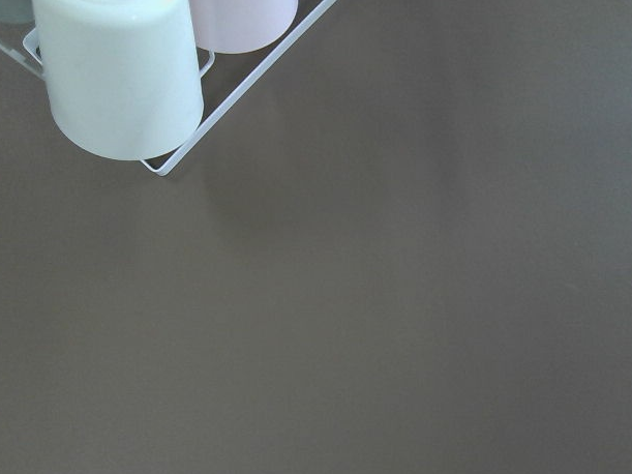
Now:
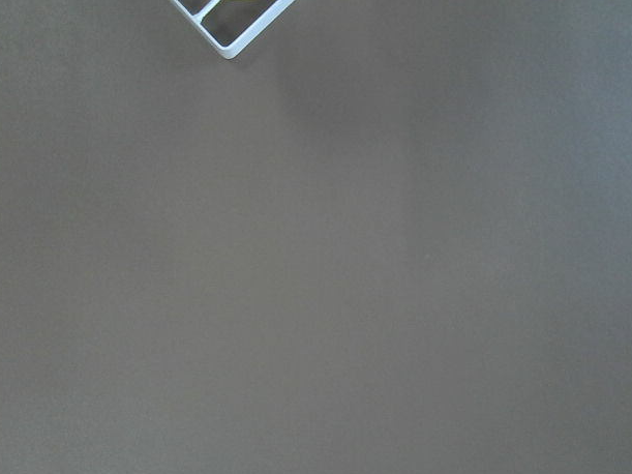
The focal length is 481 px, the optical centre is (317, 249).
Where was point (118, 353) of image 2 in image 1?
[81, 433]
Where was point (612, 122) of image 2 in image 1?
[496, 205]
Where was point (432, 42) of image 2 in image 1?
[335, 149]
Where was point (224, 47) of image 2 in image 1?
[157, 169]
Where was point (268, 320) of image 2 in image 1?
[208, 396]
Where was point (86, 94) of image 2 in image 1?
[44, 214]
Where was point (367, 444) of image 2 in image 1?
out of view
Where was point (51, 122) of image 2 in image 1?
[16, 239]
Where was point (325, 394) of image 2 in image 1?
[261, 458]
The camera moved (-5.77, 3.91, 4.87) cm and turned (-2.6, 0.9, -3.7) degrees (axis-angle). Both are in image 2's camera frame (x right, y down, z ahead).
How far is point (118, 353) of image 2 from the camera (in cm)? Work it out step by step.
Same point in image 1: (81, 433)
Lens distortion: small
Corrected for the turn = (81, 433) rotated by (2.6, -0.9, 3.7) degrees = (65, 394)
Parallax in x = 65 - 118 = -53 px
Pixels from centre = 65 - 317 = -252 px
Depth = (focal length * move right - pixels from centre * move ahead) / parallax = (481 * (-5.77) - (-252) * 4.87) / (-53) = (-2775.37 - (-1227.24)) / (-53) = -1548.13 / (-53) = 29.2 cm
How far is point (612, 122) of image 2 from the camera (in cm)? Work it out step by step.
Same point in image 1: (496, 205)
Lens distortion: small
Corrected for the turn = (496, 205) rotated by (2.6, -0.9, 3.7) degrees = (491, 195)
Parallax in x = 491 - 612 = -121 px
Pixels from centre = 491 - 317 = 174 px
Depth = (focal length * move right - pixels from centre * move ahead) / parallax = (481 * (-5.77) - 174 * 4.87) / (-121) = (-2775.37 - 847.38) / (-121) = -3622.75 / (-121) = 29.9 cm
